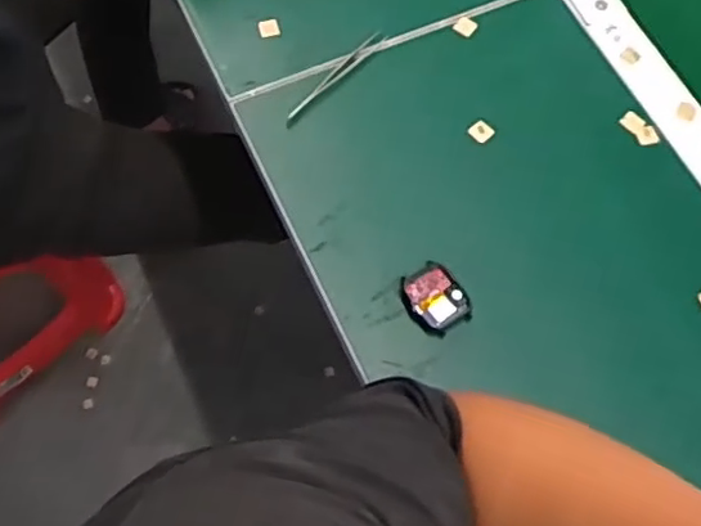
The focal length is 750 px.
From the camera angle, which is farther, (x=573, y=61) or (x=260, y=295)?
(x=260, y=295)

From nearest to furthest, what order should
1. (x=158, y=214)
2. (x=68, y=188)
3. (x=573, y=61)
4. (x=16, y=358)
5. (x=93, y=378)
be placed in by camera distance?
(x=573, y=61)
(x=68, y=188)
(x=158, y=214)
(x=16, y=358)
(x=93, y=378)

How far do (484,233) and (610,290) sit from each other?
0.320ft

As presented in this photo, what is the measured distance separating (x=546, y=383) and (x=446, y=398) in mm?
162

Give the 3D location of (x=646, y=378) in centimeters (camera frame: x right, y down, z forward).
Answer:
(20.3, 8.0, 54.5)

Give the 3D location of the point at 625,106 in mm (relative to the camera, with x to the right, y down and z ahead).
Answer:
(216, -125, 614)

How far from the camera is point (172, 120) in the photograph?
49.92 inches

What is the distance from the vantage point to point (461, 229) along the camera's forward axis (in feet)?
1.880

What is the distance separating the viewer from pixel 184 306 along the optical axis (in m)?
1.223

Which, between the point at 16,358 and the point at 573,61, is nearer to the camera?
the point at 573,61

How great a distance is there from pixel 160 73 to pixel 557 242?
850 millimetres

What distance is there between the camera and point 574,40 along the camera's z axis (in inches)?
24.75

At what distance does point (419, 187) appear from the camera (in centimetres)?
57.9

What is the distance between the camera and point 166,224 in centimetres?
84.9

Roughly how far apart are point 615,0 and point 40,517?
988mm

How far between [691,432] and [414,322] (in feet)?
0.644

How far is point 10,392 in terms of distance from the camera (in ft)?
3.618

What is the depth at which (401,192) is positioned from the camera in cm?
57.6

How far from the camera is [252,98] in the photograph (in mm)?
574

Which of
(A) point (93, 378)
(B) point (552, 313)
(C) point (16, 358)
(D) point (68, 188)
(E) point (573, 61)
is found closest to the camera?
(B) point (552, 313)

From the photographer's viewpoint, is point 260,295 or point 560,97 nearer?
point 560,97

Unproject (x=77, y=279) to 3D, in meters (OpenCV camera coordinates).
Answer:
(-0.413, 0.026, 1.097)

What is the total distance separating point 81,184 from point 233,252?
487mm
